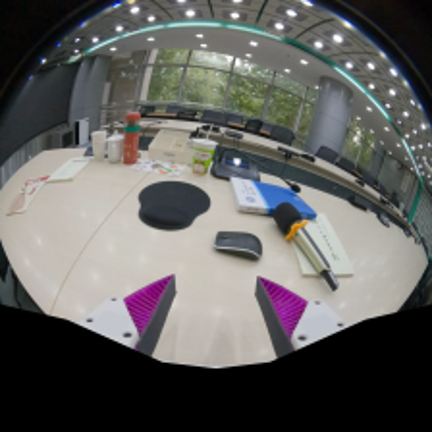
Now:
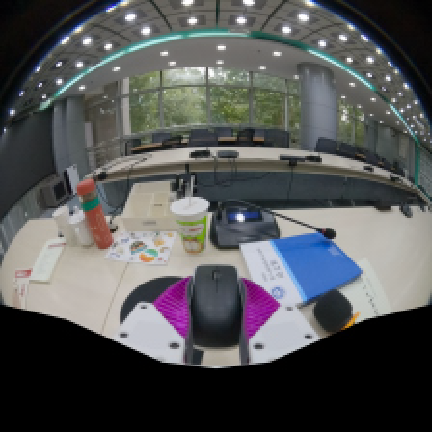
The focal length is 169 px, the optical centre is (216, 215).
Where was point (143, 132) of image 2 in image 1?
[158, 101]
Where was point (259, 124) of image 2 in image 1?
[270, 121]
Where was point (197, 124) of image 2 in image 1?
[211, 106]
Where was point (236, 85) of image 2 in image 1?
[258, 80]
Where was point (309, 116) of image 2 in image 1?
[318, 125]
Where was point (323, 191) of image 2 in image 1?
hidden
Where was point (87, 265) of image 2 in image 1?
[113, 171]
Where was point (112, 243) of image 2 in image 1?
[137, 162]
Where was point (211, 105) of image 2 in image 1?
[229, 92]
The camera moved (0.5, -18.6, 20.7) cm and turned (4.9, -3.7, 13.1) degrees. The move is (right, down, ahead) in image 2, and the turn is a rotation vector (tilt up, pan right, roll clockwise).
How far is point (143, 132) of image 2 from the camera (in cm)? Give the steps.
Same point in image 1: (158, 101)
Lens distortion: too large to triangulate
Depth ≈ 433.2 cm
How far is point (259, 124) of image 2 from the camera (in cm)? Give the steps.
Same point in image 1: (270, 121)
Lens distortion: too large to triangulate
Depth ≈ 451.2 cm
